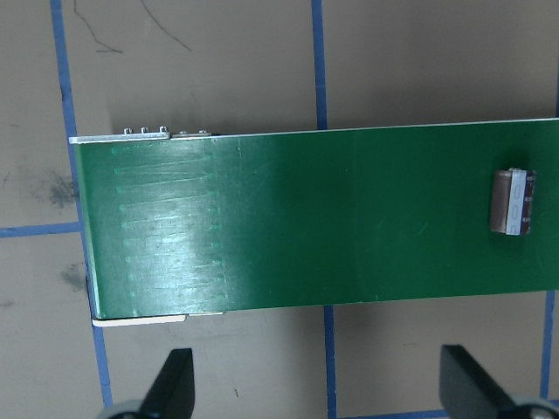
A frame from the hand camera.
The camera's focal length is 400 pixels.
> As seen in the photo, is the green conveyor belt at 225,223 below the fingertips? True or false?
False.
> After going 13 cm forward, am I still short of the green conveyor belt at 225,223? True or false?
True.
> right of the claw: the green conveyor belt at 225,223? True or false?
False.
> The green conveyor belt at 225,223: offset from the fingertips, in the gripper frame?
Left: 6.0 cm, up: 2.8 cm, forward: 18.4 cm.
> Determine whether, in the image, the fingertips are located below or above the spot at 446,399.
Above.
